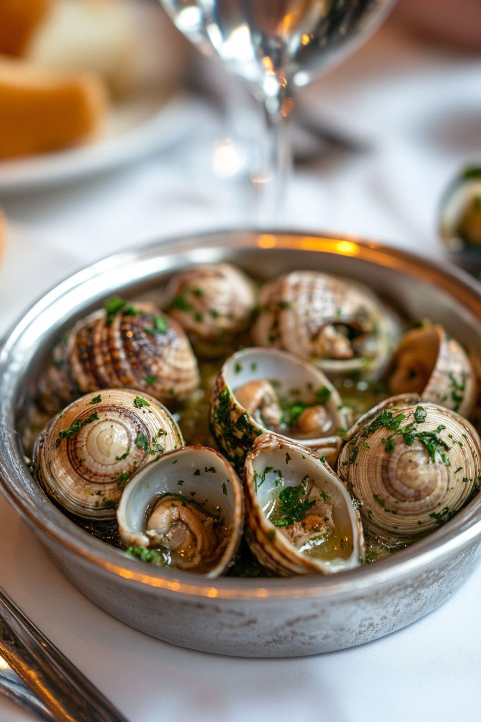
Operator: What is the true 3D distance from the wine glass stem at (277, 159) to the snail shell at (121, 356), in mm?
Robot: 116
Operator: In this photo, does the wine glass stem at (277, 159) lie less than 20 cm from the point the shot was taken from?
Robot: no
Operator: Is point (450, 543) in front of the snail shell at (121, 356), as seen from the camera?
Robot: yes
